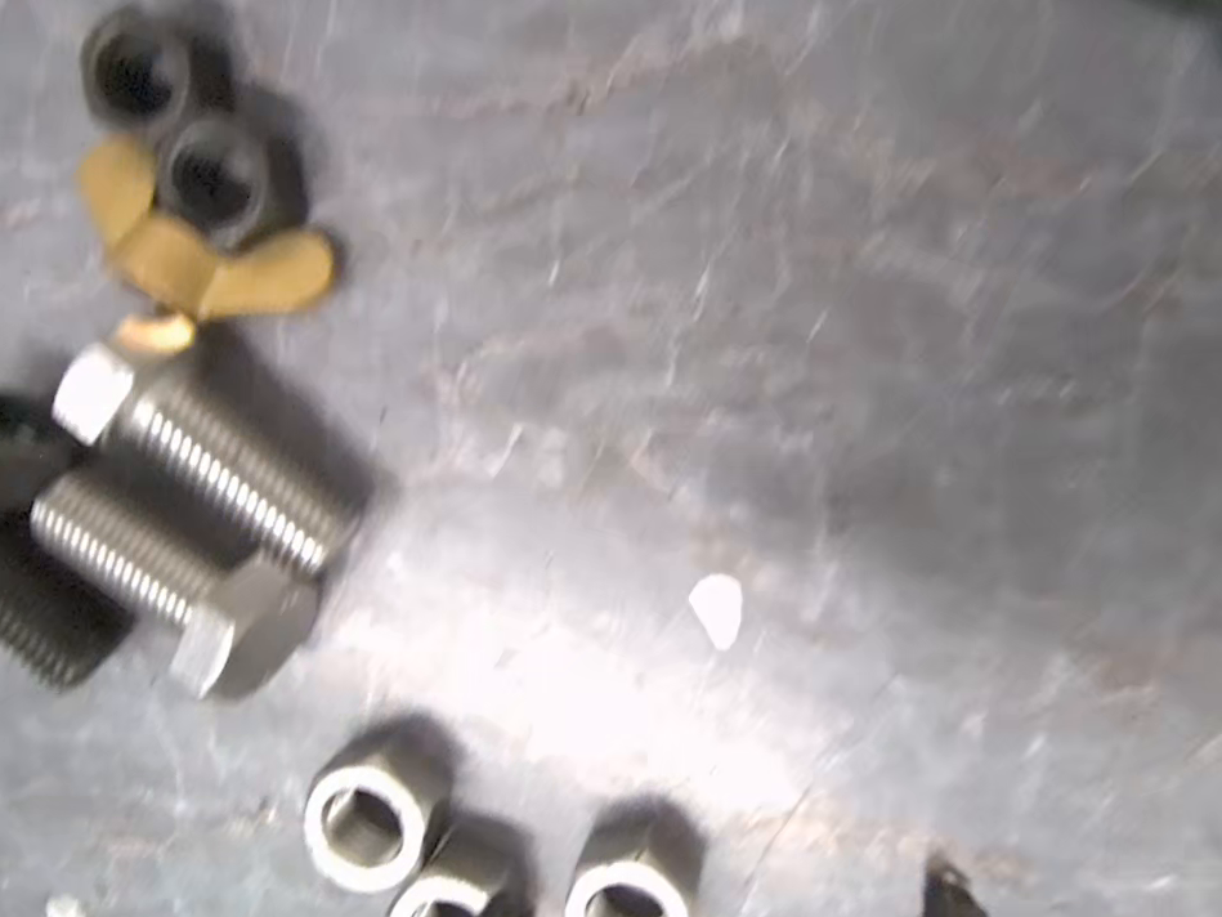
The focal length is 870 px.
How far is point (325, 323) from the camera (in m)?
0.168
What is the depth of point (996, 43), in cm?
15.0
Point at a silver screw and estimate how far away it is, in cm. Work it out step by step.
Location: (246, 608)
Endpoints: (33, 532), (289, 656)
Span in pixels = √((289 - 33)² + (656 - 532)²) = 284 px
Actual span ≈ 5.2 cm
Distance = focal length × actual span / span in pixels = 870 × 5.2 / 284 = 15.9 cm
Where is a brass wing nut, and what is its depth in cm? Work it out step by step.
Location: (272, 280)
Endpoints: (78, 186), (310, 305)
Span in pixels = √((310 - 78)² + (305 - 186)²) = 261 px
Actual span ≈ 4.7 cm
Distance = focal length × actual span / span in pixels = 870 × 4.7 / 261 = 15.7 cm
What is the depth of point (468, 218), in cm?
16.3
